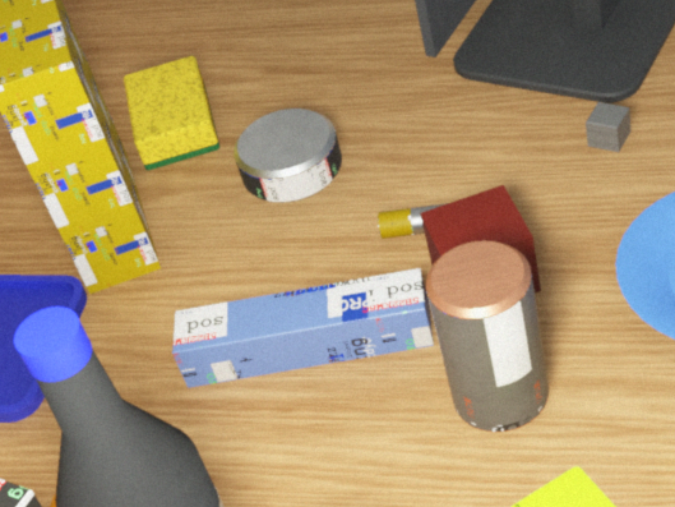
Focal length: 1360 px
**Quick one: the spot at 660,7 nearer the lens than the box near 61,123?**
No.

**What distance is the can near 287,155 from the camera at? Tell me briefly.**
About 109.5 cm from the camera.

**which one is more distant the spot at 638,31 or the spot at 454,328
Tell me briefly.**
It's the spot at 638,31.

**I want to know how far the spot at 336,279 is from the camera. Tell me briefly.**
103.4 cm or so.

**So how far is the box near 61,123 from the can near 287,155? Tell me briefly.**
Approximately 19.8 cm.

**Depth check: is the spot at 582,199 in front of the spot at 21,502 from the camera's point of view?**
No.

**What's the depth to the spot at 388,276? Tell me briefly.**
I'd estimate 96.8 cm.

